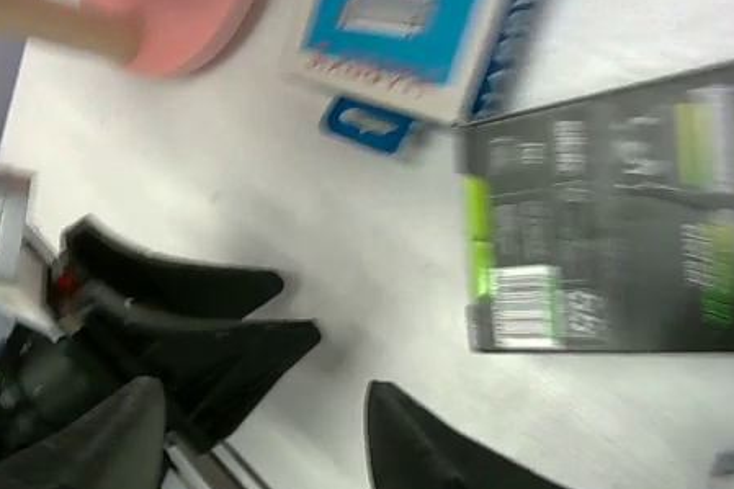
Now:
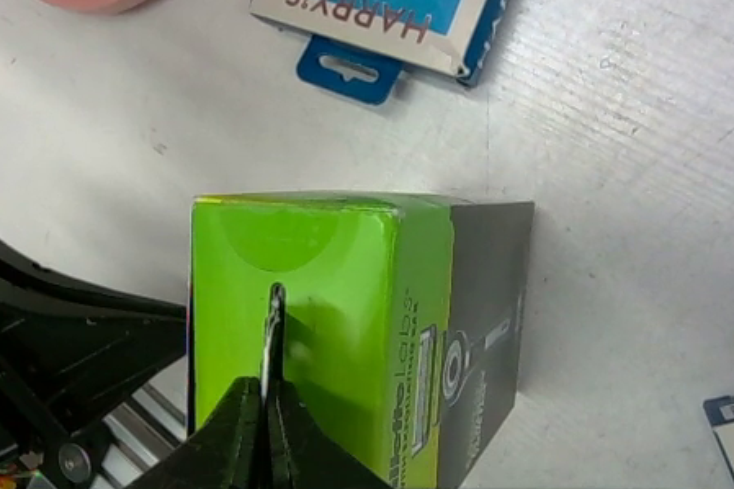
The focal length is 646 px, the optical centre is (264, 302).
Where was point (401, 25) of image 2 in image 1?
[405, 80]
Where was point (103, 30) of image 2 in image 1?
[173, 93]
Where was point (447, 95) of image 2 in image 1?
[456, 142]
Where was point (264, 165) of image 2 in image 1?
[300, 211]
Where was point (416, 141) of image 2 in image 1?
[432, 187]
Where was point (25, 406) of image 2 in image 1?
moved
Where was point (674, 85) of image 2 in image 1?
hidden
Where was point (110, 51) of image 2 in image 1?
[177, 111]
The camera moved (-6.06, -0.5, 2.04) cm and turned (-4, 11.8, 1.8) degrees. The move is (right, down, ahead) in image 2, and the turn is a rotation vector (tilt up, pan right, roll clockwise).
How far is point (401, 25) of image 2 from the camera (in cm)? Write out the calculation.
Same point in image 1: (405, 80)
Lens distortion: small
Corrected for the turn = (405, 80) rotated by (4, -11.8, -1.8) degrees = (264, 31)
Shift in x = 264 - 401 = -137 px
Pixels from centre = 264 - 264 = 0 px
Depth = (focal length * move right - pixels from centre * move ahead) / shift = (646 * (-6.06) - 0 * 2.04) / (-137) = (-3914.76 - 0) / (-137) = -3914.76 / (-137) = 28.6 cm
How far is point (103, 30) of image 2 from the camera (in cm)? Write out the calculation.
Same point in image 1: (173, 93)
Lens distortion: small
Corrected for the turn = (173, 93) rotated by (4, -11.8, -1.8) degrees = (19, 34)
Shift in x = 19 - 103 = -84 px
Pixels from centre = 19 - 264 = -245 px
Depth = (focal length * move right - pixels from centre * move ahead) / shift = (646 * (-6.06) - (-245) * 2.04) / (-84) = (-3914.76 - (-499.8)) / (-84) = -3414.96 / (-84) = 40.7 cm
